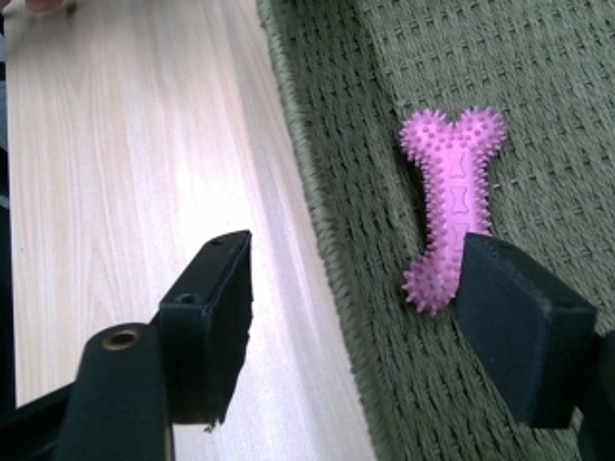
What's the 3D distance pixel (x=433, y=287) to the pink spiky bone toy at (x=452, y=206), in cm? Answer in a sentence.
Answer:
The distance from pixel (x=433, y=287) to the pink spiky bone toy at (x=452, y=206) is 4.5 centimetres.
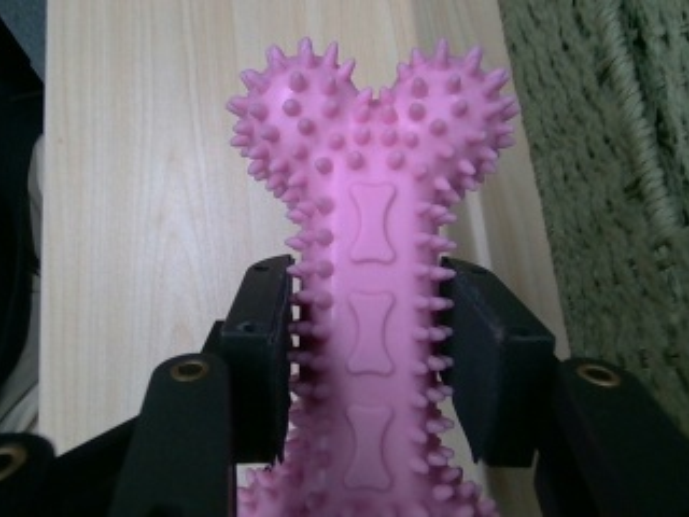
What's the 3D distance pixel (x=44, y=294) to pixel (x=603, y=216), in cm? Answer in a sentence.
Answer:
The distance from pixel (x=44, y=294) to pixel (x=603, y=216) is 24.4 centimetres.
